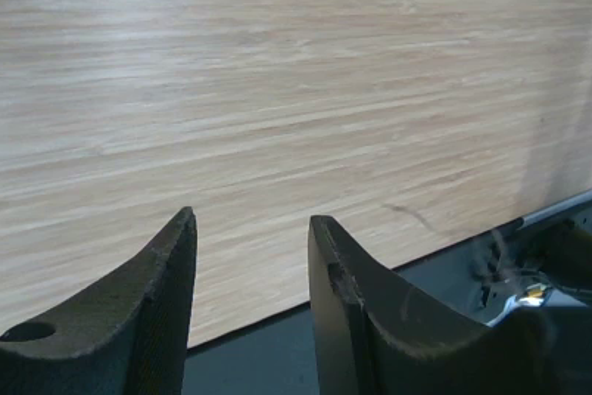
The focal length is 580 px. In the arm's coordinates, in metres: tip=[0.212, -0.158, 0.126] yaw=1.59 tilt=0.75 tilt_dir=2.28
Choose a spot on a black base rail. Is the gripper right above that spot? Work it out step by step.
Black base rail: pixel (268, 383)
Where the gripper would land: (91, 99)
Error right in the picture ≈ 0.095 m
Error up in the picture ≈ -0.217 m
Picture right, in the arm's axes = (cos(yaw), sin(yaw)) = (cos(1.59), sin(1.59)) = (-0.019, 1.000)
Picture up, in the arm's axes = (-sin(yaw), cos(yaw)) = (-1.000, -0.019)
Move = error right * picture right + error up * picture up = 0.095 * (-0.019, 1.000) + (-0.217) * (-1.000, -0.019) = (0.215, 0.099) m
New position = tip + move = (0.212, -0.158) + (0.215, 0.099) = (0.427, -0.059) m
Distance to move = sqrt(0.215^2 + 0.099^2) = 0.237 m
Lined up (within 0.02 m)? 0.237 >= 0.02, so no
